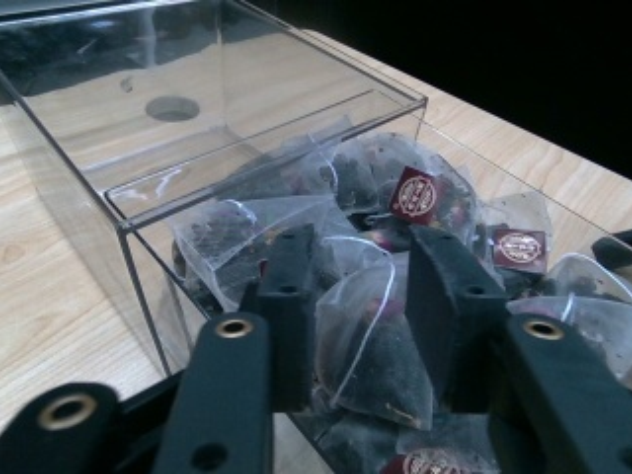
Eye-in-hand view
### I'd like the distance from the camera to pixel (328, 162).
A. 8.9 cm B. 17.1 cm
B

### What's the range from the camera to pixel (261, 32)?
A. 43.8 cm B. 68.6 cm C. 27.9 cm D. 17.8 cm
C

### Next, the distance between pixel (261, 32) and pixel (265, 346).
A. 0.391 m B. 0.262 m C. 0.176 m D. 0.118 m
B

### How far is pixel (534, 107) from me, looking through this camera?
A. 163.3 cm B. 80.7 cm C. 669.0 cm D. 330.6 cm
B

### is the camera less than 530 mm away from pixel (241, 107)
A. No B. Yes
B

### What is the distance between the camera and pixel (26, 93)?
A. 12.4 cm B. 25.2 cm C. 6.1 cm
B

